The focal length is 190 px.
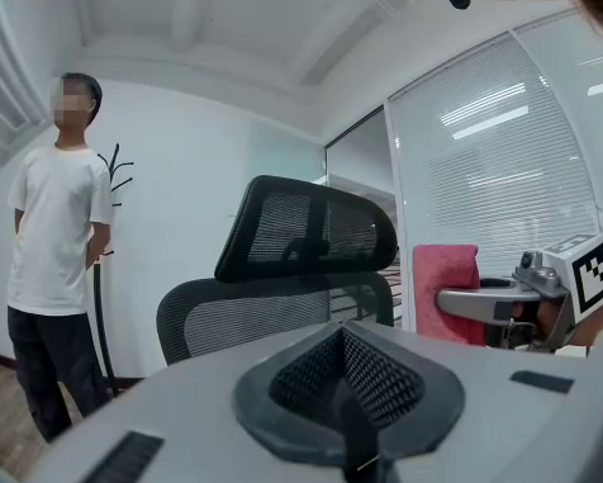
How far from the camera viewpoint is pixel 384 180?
1.336 m

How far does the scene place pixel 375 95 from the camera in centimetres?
132.7

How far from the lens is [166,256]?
52.67 inches

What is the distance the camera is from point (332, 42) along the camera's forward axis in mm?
1443

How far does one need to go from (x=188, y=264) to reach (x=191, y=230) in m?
0.259

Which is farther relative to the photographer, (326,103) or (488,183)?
(326,103)

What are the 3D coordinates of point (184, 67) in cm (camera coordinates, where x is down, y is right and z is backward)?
(-174.6, -132.9, -143.5)

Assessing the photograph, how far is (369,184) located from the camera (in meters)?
1.494

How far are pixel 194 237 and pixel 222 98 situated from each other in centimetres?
141.1

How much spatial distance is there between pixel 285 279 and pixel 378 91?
70.70 inches

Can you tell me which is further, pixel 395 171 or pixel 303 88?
pixel 303 88

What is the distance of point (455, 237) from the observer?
2.809 ft

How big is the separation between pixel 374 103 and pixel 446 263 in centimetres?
177.8

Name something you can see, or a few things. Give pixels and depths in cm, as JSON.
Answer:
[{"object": "cloth", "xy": [445, 264], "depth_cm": 16.6}, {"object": "chair", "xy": [298, 265], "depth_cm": 35.9}]

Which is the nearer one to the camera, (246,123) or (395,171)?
(395,171)

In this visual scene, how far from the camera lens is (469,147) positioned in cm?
73.8

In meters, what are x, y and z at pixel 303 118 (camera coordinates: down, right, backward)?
(-1.469, -0.020, -2.035)

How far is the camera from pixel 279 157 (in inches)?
69.93
